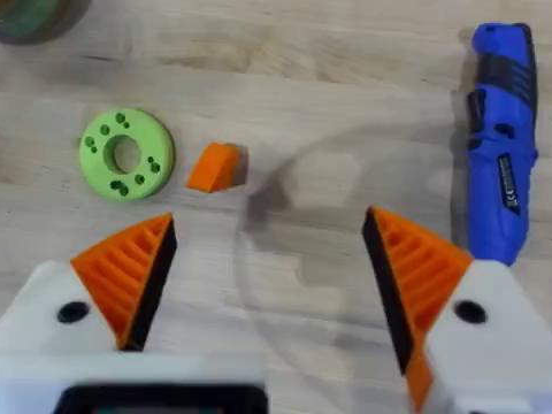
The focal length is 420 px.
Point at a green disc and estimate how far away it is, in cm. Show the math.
Location: (124, 124)
Edges: (79, 155), (173, 155)
Span in the image = 173 - 79 = 94 px
True span: about 9.1 cm
Distance = focal length * true span / span in the image = 420 * 9.1 / 94 = 40.7 cm
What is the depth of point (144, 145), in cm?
39.8
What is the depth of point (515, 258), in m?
0.35
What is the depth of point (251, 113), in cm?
40.5
